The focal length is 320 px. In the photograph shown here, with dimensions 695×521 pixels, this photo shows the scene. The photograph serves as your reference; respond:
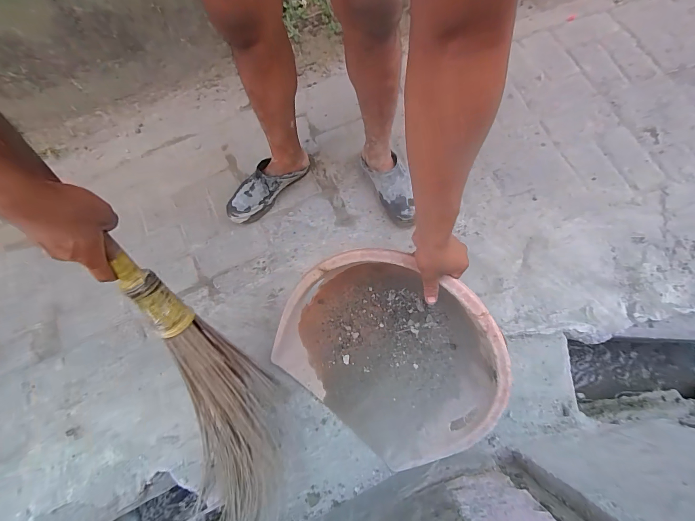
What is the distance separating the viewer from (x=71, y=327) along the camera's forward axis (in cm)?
89.5

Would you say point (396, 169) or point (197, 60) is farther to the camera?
point (197, 60)

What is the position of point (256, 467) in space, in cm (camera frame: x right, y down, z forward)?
(-17.4, 39.4, 61.3)

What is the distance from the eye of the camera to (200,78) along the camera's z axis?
1043 millimetres

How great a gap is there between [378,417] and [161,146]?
41.15 inches

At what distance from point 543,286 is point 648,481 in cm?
42.5

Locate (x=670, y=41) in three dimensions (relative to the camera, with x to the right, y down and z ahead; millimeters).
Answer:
(983, -666, 981)

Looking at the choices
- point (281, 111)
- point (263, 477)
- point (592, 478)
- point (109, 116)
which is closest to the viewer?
point (592, 478)

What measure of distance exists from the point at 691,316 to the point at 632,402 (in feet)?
0.77

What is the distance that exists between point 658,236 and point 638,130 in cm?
33.4

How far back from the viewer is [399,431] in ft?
2.25

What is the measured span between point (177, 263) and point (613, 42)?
1527 millimetres

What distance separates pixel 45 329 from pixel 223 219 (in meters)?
0.57

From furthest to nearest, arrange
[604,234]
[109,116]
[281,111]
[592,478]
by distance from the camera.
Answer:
[109,116] > [604,234] > [281,111] > [592,478]

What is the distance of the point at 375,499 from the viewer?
24.16 inches

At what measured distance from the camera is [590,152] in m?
0.91

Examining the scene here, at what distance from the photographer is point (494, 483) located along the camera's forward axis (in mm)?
498

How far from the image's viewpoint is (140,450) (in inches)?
29.55

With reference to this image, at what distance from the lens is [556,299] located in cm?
76.3

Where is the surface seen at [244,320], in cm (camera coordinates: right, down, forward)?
(-26.5, 15.5, 83.0)

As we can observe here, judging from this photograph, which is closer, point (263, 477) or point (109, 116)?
point (263, 477)

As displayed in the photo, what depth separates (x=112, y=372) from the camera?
2.760 feet

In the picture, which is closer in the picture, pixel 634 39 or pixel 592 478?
pixel 592 478
